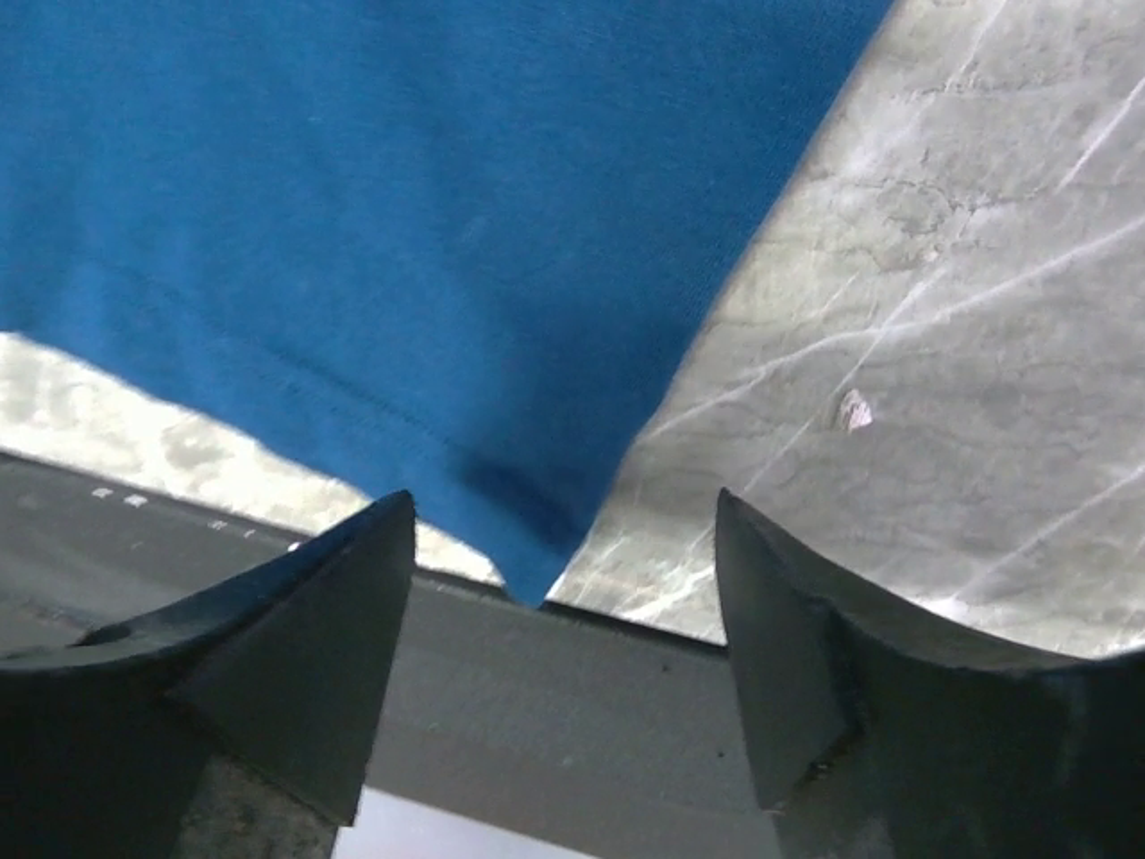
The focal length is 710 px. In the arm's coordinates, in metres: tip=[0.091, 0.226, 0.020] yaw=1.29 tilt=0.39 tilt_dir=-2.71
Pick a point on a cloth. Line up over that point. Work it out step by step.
Cloth: pixel (419, 240)
Where the gripper would land: (573, 489)
Error right in the image ~ -0.028 m
Error up in the image ~ 0.054 m
Image right, in the arm's axes = (cos(yaw), sin(yaw)) = (cos(1.29), sin(1.29)) = (0.277, 0.961)
Image up, in the arm's axes = (-sin(yaw), cos(yaw)) = (-0.961, 0.277)
Move = error right * image right + error up * image up = -0.028 * (0.277, 0.961) + 0.054 * (-0.961, 0.277) = (-0.060, -0.012) m
New position = tip + move = (0.091, 0.226) + (-0.060, -0.012) = (0.031, 0.214) m
Length of the move = sqrt((-0.060)**2 + (-0.012)**2) = 0.061 m
Lined up already (within 0.02 m)? 0.061 >= 0.02, so no
